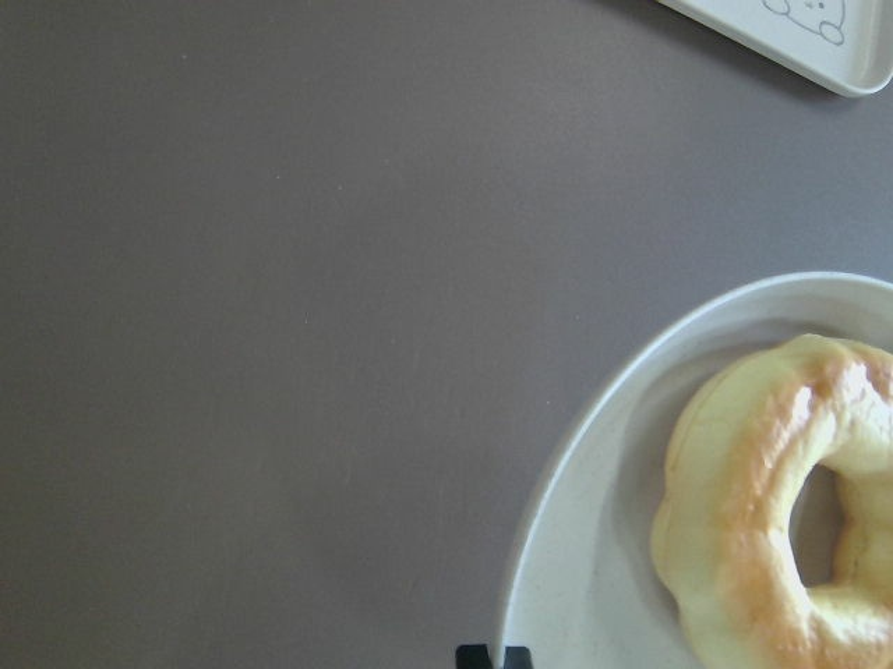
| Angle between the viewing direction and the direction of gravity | 19° |
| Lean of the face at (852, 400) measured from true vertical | 83° |
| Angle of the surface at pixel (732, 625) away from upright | 49° |
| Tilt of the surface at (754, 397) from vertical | 35° |
